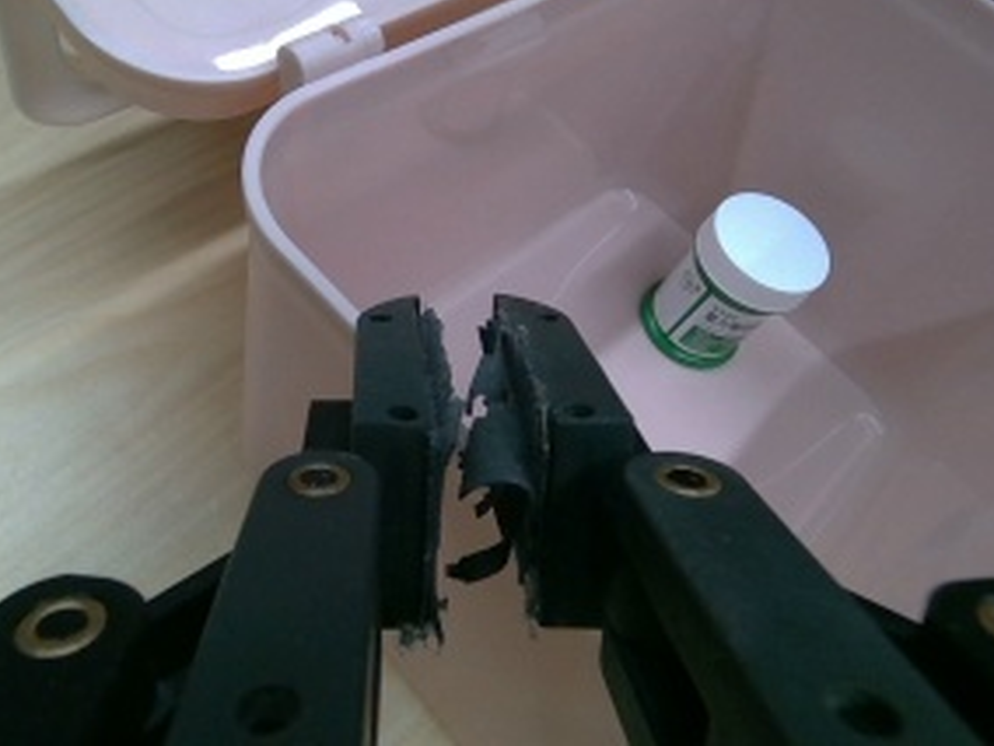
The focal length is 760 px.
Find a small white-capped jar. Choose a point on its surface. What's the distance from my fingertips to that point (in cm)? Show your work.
Where the fingertips would meet: pixel (456, 376), depth ≈ 11.4 cm
Small white-capped jar: pixel (754, 264), depth ≈ 23.7 cm
Ahead = object depth - fingertip depth = 23.7 - 11.4 = 12.3 cm
Right of the fingertips ≈ 10.4 cm
Down from the fingertips ≈ -2.7 cm
Distance = √(ahead² + right² + down²) = √(12.3² + 10.4² + (-2.7)²) = 16.3 cm
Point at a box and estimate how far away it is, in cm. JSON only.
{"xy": [761, 54], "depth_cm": 25.5}
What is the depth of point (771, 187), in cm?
27.7
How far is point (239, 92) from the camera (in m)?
0.146
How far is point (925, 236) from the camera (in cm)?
24.6
